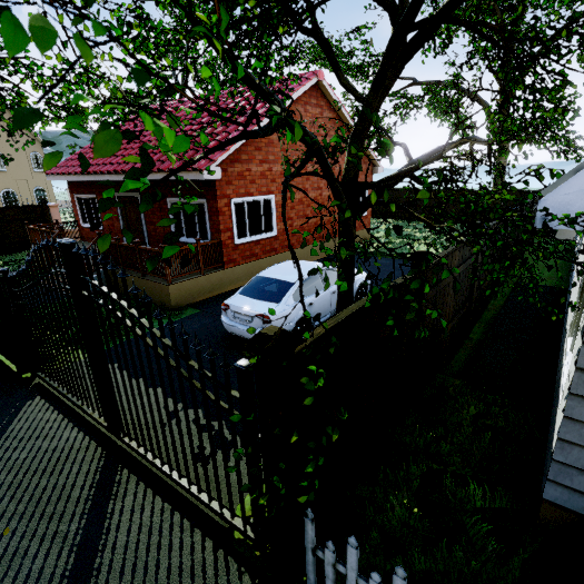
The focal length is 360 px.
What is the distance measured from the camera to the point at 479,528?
12.0 ft

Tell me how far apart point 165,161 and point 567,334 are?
1128 cm

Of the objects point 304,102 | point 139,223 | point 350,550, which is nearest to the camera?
point 350,550

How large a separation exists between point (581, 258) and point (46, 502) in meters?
8.84

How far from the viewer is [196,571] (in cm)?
357

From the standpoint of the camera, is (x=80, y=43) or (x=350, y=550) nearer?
(x=80, y=43)

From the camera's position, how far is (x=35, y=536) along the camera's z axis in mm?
4071

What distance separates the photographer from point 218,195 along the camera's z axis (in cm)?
1077

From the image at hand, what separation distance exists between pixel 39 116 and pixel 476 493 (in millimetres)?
4873

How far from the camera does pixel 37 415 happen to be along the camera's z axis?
20.3 feet

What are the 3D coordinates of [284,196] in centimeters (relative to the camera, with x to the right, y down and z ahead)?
(-5, -61, 229)

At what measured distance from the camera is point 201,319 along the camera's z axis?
9.48 meters

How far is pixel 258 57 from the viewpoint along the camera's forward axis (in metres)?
3.62

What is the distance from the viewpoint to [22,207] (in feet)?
58.3

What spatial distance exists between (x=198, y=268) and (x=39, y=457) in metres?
6.35

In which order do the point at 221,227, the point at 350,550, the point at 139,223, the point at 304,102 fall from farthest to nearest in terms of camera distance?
the point at 139,223
the point at 304,102
the point at 221,227
the point at 350,550

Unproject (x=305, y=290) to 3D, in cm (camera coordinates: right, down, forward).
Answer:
(34, -3, 882)

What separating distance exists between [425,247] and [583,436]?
1399 cm

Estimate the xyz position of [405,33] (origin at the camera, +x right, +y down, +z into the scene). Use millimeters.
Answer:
(1064, -2409, 3307)

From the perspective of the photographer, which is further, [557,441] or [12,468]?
[12,468]

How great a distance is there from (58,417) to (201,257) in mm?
5713

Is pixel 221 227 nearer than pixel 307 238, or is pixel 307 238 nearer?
pixel 221 227

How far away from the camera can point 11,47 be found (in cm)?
61
